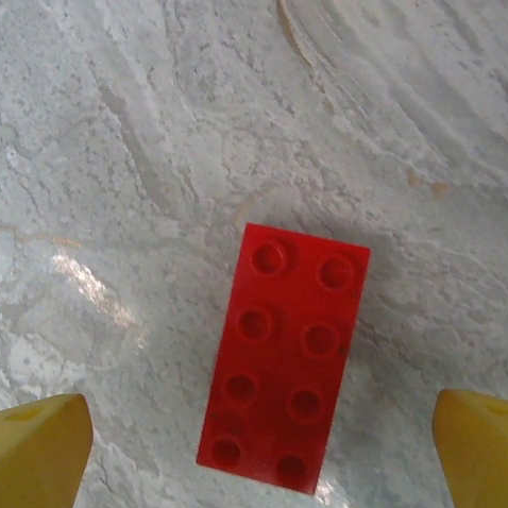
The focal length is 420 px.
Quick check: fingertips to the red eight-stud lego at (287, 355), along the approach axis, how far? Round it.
1 centimetre

